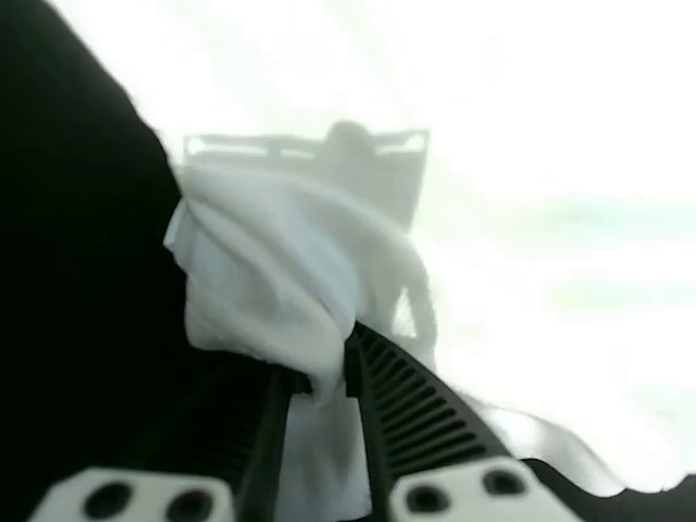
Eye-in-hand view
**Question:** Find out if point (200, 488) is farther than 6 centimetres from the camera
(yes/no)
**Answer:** Yes

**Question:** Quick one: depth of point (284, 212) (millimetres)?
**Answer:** 129 millimetres

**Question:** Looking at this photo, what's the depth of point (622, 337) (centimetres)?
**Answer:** 15.1 centimetres

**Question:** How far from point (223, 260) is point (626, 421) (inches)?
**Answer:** 5.5 inches

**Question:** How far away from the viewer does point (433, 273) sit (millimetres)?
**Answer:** 143 millimetres

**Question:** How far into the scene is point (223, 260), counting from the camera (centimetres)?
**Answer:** 13.0 centimetres

